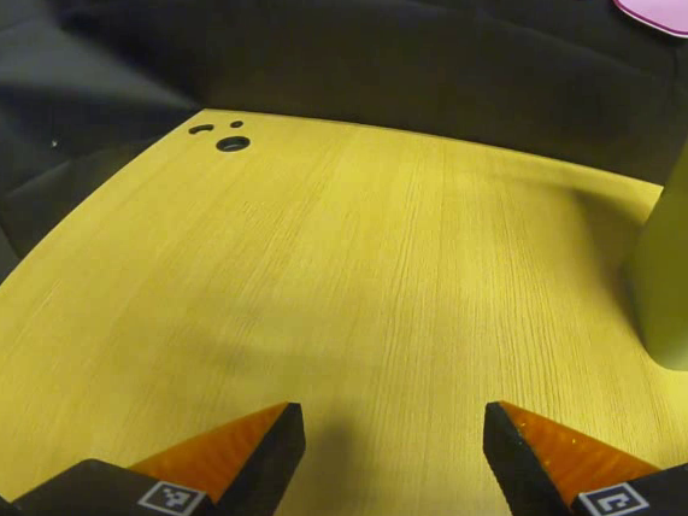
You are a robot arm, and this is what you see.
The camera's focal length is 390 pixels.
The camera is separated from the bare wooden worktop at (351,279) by 385 mm.
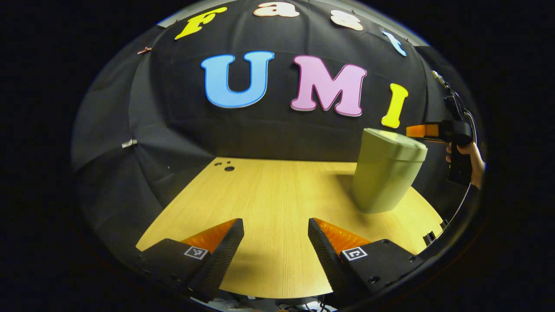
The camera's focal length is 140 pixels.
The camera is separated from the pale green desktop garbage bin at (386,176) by 308 mm.
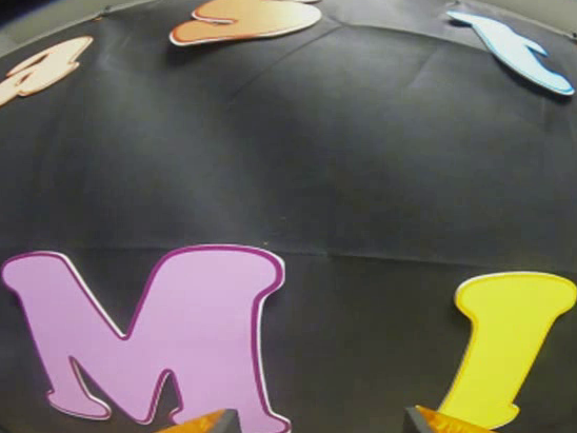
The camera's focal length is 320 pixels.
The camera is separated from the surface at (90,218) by 277 mm.
